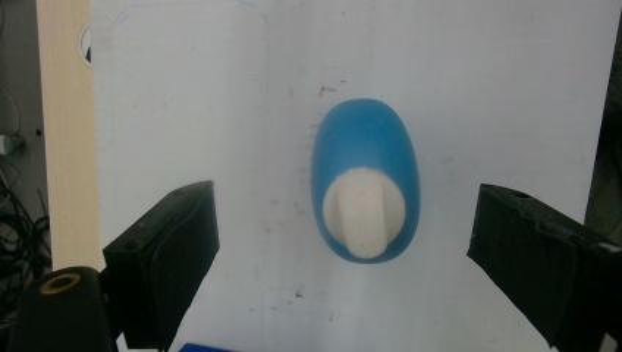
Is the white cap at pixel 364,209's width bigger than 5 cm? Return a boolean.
False
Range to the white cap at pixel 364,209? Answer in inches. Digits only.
4.8
